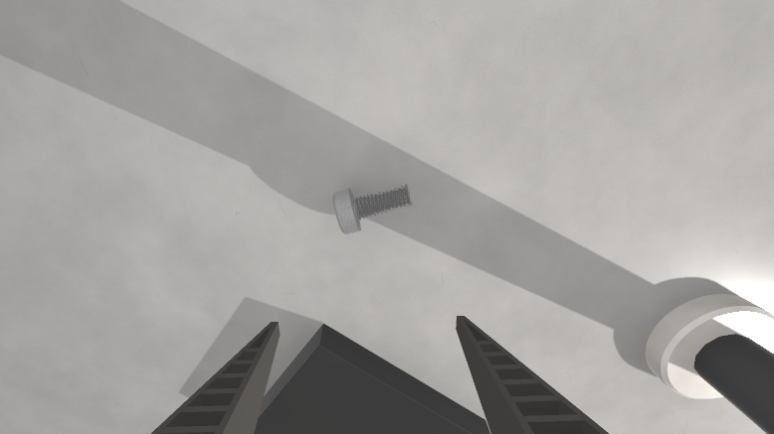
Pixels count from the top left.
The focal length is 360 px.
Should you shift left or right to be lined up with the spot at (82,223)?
Left!
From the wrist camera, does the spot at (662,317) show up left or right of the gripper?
I'd say right.
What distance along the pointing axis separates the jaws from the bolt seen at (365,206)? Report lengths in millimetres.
Something like 115 millimetres.
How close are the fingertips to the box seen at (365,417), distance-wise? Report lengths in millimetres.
About 196 millimetres from the box seen at (365,417).
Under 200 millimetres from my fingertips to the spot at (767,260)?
no
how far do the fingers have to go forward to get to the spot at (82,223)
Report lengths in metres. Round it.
That'd be 0.14 metres.
